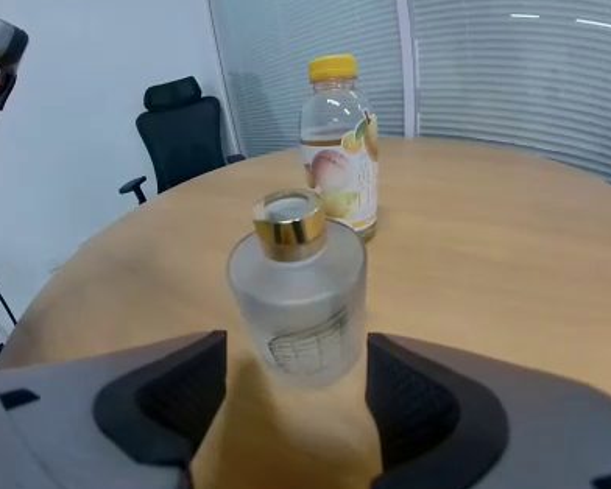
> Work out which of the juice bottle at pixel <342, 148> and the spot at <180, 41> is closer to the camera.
the juice bottle at pixel <342, 148>
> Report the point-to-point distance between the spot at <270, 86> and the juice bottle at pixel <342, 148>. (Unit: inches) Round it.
41 inches
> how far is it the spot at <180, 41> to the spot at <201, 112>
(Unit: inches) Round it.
21 inches
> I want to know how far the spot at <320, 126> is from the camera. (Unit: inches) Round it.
7 inches
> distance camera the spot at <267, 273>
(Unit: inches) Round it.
4 inches
